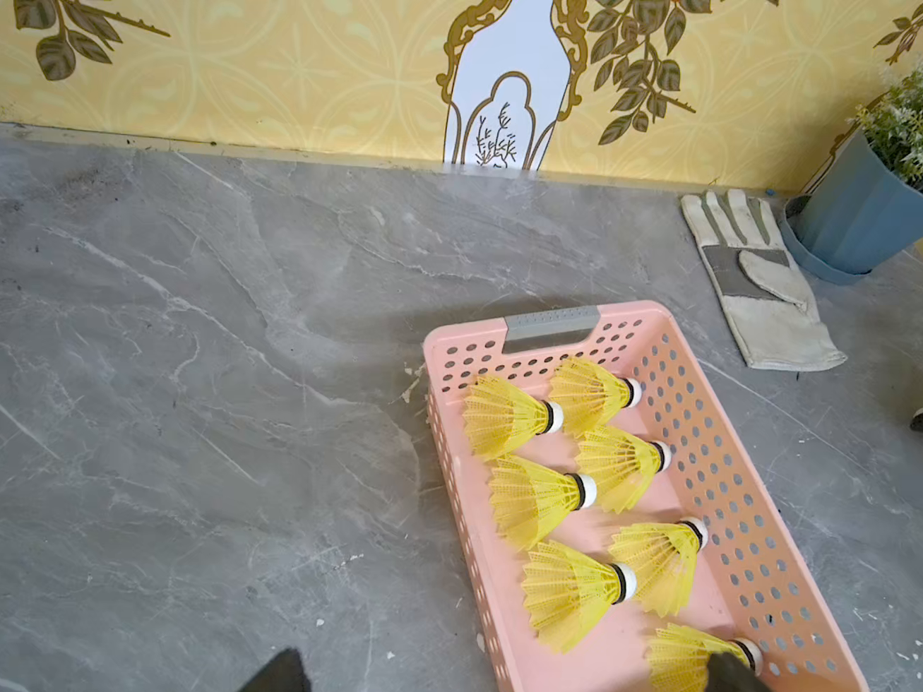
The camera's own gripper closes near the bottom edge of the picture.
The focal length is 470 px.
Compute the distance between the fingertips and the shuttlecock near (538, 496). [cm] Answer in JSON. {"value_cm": 23.5}
